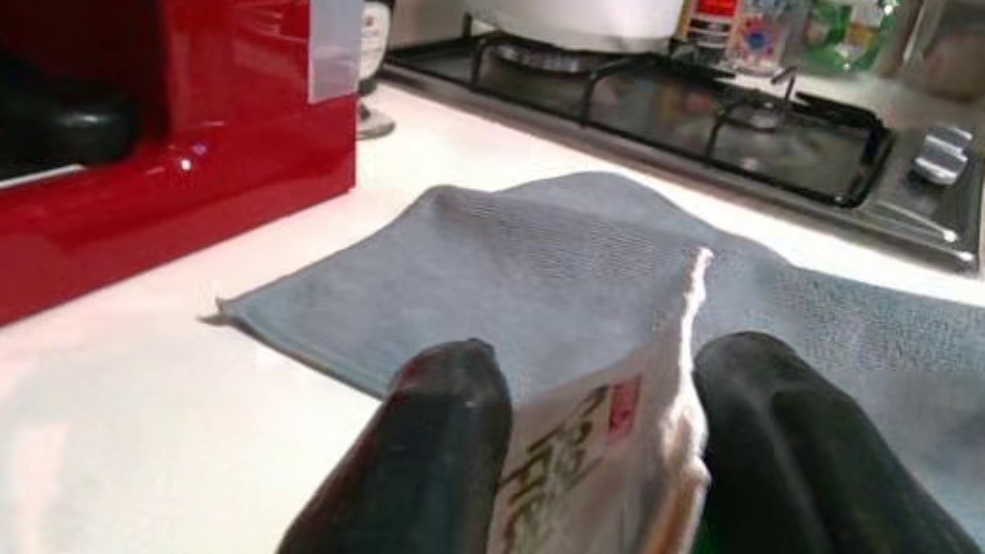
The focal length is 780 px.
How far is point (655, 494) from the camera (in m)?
0.077
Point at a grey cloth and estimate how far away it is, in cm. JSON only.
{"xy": [558, 271], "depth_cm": 32.8}
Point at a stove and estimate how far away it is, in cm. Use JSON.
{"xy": [811, 155], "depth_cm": 50.8}
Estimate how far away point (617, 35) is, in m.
0.563
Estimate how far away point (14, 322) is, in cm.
25.7
